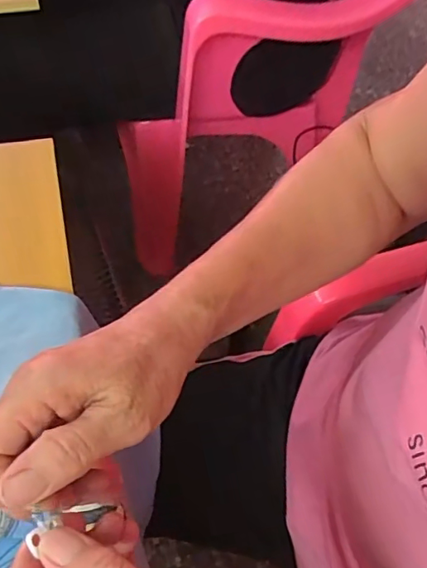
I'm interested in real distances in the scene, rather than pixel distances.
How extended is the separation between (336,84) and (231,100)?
19.4 centimetres

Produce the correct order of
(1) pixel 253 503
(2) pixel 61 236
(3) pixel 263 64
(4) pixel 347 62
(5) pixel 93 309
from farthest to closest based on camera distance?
(4) pixel 347 62 > (3) pixel 263 64 > (5) pixel 93 309 > (2) pixel 61 236 > (1) pixel 253 503

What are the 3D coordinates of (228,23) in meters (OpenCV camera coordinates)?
(0.015, -0.302, 0.692)

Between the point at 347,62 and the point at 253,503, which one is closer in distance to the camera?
the point at 253,503

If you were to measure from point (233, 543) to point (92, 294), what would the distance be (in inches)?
12.54

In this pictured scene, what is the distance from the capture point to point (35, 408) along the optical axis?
0.220 meters

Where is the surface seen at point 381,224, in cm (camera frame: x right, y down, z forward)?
(10.9, -3.5, 36.9)

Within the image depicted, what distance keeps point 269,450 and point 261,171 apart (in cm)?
86.1

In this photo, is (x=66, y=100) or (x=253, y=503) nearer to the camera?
(x=253, y=503)

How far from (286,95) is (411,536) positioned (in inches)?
28.58

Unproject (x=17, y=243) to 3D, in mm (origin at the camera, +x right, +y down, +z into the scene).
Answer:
(-202, -38, 542)

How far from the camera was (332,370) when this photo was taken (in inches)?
16.15

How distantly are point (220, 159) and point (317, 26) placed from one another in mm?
548

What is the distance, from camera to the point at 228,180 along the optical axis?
1.237 m

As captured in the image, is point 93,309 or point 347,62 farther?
point 347,62

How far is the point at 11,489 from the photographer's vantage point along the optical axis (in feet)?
0.668

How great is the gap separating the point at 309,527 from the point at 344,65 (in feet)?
2.449

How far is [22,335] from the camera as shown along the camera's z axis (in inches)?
14.15

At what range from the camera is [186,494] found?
1.555 ft

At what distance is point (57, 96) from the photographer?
92.1 cm

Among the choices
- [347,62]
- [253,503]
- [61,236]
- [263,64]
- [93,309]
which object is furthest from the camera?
[347,62]

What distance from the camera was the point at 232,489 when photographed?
1.582 feet

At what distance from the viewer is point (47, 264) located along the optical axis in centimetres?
56.8
